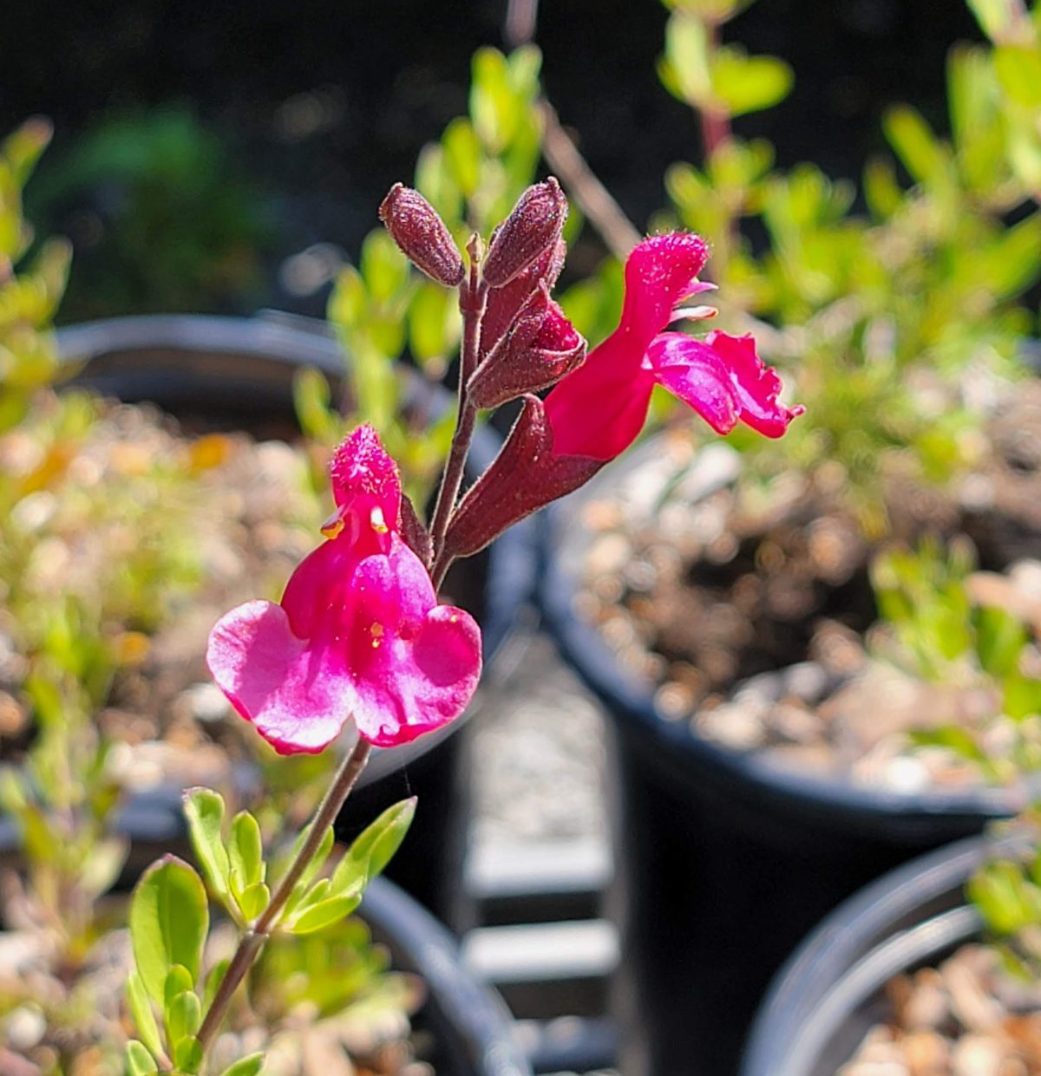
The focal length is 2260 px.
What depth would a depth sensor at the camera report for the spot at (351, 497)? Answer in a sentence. That's 7.2 in.
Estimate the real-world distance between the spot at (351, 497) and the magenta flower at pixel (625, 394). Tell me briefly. roughly 1.0 in
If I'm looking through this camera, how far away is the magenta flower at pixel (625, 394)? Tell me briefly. Estimated at 7.4 in.
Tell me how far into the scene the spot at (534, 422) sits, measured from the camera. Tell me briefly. Roughly 7.2 in from the viewpoint.
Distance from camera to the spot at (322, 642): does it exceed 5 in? Yes
